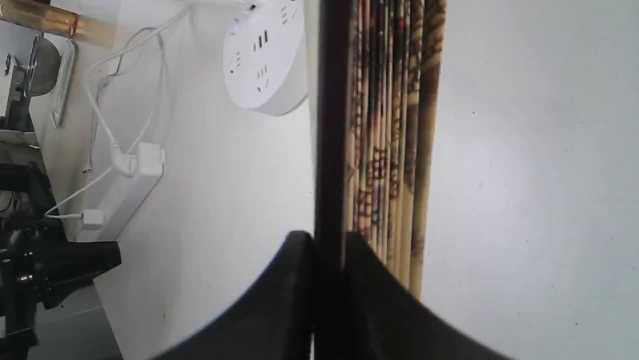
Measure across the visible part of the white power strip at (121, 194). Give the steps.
True size ≈ 5.3 cm
Endpoints: (110, 186), (138, 207)
Apparent size = √((138 − 110)² + (207 − 186)²) = 35 px
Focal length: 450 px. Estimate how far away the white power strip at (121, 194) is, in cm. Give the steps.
Depth = focal length × true size ÷ apparent size = 450 × 5.3 ÷ 35 = 68.1 cm
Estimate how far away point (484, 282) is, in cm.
24.8
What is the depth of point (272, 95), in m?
0.385
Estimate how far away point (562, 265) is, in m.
0.217
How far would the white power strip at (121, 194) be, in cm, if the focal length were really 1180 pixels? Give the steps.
Depth = focal length × true size ÷ apparent size = 1180 × 5.3 ÷ 35 = 178.7 cm
